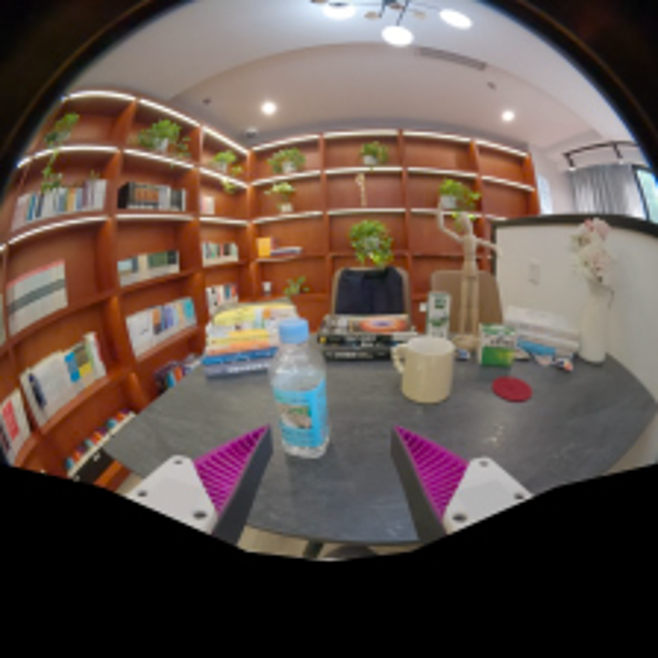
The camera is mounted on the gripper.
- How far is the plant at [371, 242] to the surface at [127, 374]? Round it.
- Close to 222 cm.
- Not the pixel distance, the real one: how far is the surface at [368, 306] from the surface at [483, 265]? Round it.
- Approximately 182 cm.
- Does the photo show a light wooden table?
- No.
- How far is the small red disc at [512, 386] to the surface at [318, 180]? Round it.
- roughly 264 cm
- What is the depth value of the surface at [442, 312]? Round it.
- Roughly 56 cm.
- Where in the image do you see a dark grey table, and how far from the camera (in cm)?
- [368, 486], 24 cm
